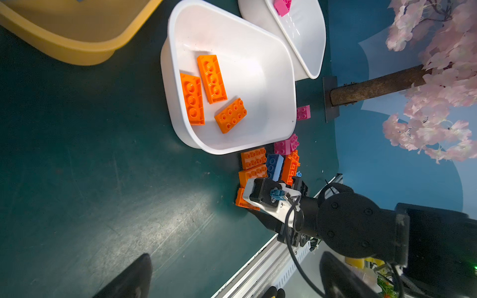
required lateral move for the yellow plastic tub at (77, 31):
left
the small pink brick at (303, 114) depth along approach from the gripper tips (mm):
388
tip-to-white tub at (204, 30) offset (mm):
left: 40; up: 138; forward: 219
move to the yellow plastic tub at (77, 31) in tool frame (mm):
left: 154; up: 124; forward: 143
